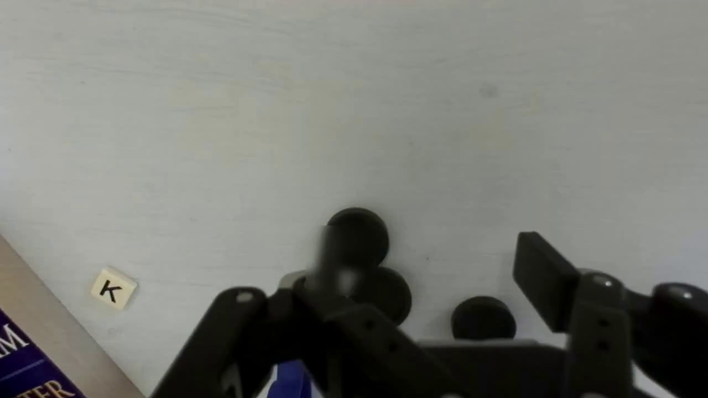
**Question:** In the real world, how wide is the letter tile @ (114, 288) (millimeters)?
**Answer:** 20

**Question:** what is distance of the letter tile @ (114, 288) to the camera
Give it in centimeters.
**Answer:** 21.5

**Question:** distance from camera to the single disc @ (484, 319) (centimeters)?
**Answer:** 19.8

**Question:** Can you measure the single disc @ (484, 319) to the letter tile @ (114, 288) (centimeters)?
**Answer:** 19.2

